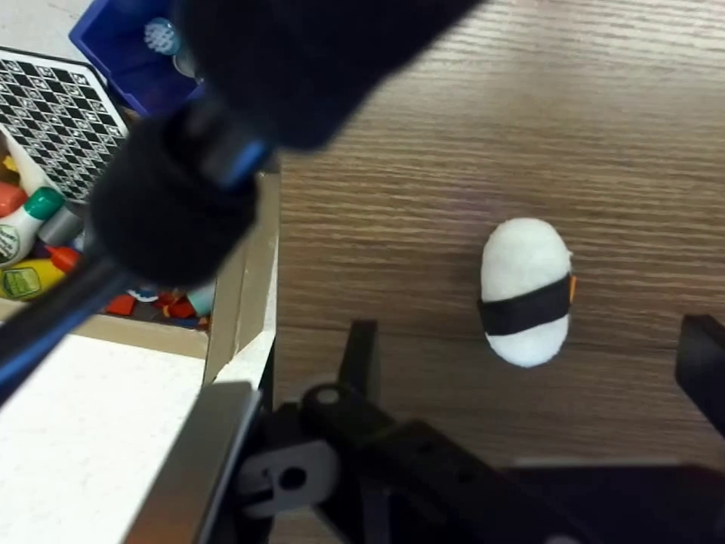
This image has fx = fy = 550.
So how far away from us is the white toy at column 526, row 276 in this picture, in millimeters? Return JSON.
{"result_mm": 195}

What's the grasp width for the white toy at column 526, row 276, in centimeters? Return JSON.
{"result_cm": 3.4}

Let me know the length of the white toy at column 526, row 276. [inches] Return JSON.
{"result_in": 2.2}

